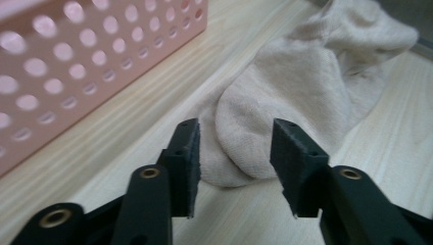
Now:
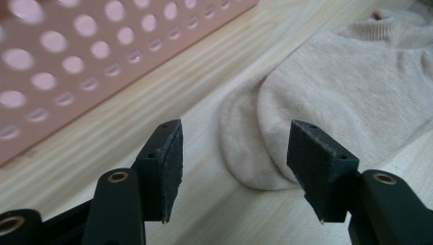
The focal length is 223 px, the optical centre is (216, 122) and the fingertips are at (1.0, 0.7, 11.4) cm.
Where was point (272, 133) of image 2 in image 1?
[228, 138]
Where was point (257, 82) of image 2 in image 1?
[217, 95]
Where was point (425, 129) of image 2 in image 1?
[359, 119]
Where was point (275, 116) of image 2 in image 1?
[232, 124]
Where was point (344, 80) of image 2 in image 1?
[289, 86]
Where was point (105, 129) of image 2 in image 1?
[67, 158]
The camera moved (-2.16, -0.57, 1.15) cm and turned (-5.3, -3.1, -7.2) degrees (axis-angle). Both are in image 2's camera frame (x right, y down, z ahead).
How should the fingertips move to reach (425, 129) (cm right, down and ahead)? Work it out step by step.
In image 1: (359, 119)
Lens distortion: small
Without the rotation = (359, 119) rotated by (5.3, 3.1, 7.2) degrees = (377, 117)
Shift in x = 377 − 425 = -48 px
Pixels from centre = 377 − 216 = 161 px
Depth = (focal length × move right − pixels from centre × move ahead) ÷ shift = (223 × (-2.16) − 161 × 1.15) ÷ (-48) = (-481.68 − 185.15) ÷ (-48) = -666.83 ÷ (-48) = 13.9 cm
Right of the camera ≈ 13.2 cm
Down from the camera ≈ 0.4 cm
Offset = (right, down, depth) − fingertips = (13.2, 0.4, 13.9) − (1.0, 0.7, 11.4) = (12.2, -0.3, 2.5) cm
Would the fingertips close on that exact spot? no
